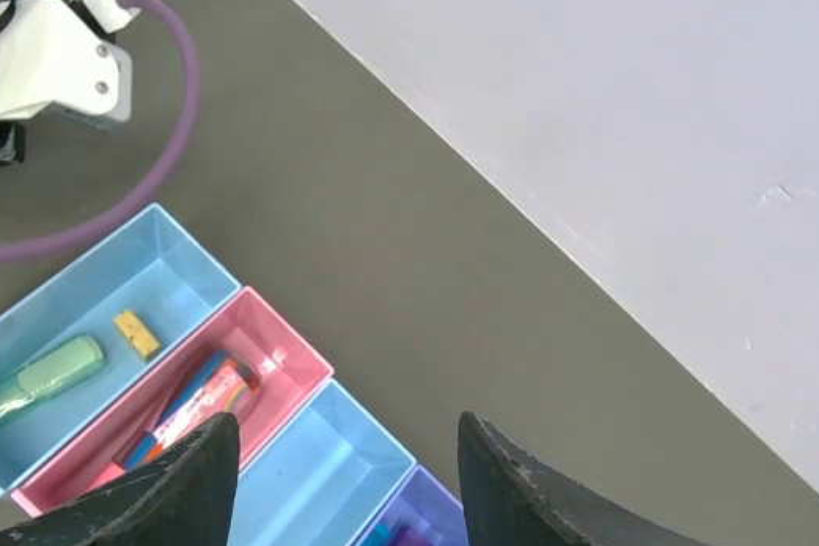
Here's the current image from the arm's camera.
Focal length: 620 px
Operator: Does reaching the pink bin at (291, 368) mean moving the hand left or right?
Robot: left
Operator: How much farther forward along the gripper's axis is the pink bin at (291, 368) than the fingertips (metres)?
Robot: about 0.174 m
